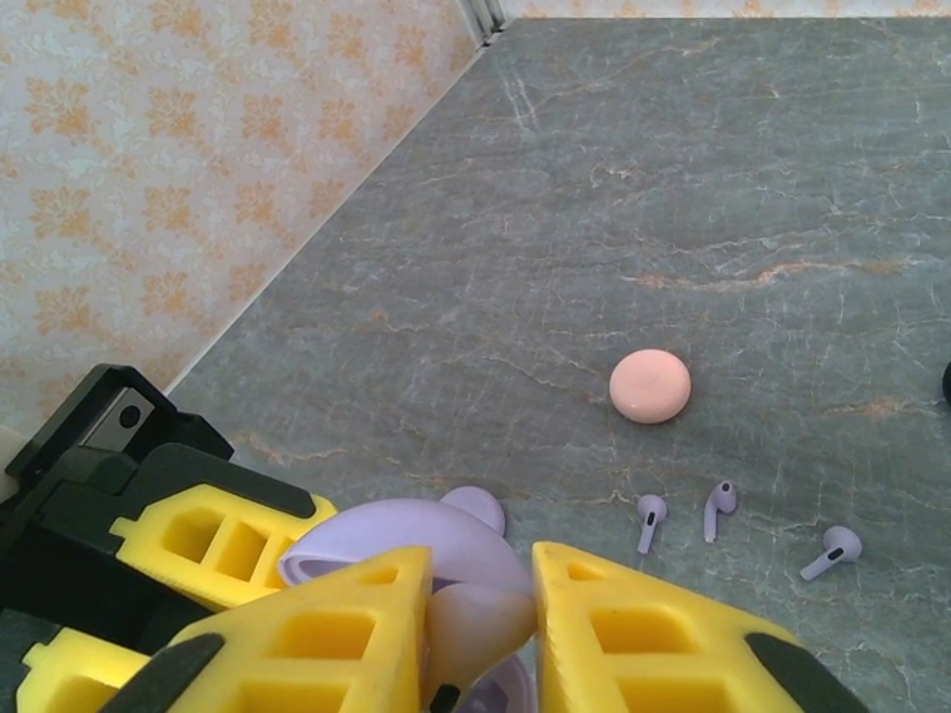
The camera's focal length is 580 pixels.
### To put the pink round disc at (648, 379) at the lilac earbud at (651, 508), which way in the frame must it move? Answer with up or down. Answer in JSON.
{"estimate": "down"}

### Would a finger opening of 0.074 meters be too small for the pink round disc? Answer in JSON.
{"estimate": false}

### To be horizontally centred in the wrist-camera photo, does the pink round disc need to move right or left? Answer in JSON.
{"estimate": "left"}

